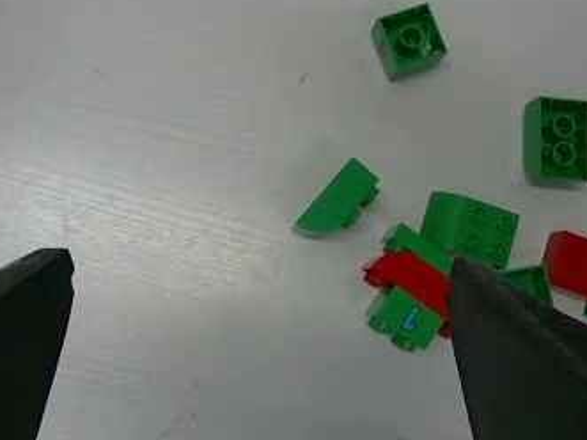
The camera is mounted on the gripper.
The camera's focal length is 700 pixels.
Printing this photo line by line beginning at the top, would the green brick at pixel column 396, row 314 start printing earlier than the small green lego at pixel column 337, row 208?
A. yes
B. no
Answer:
B
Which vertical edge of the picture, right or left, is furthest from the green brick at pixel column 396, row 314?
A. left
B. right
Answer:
A
